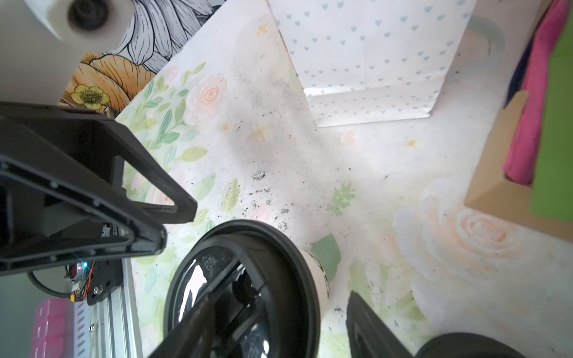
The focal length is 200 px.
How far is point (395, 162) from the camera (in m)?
0.196
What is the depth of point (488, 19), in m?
0.197
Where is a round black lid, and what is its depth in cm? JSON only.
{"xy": [243, 266], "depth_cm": 9.8}
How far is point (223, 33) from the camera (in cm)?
37.9
